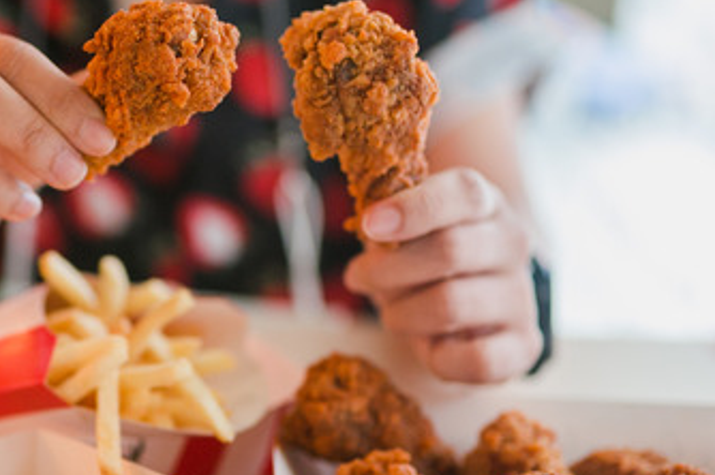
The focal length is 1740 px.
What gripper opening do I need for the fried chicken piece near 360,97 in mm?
43

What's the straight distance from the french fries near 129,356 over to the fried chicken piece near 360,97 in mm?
121

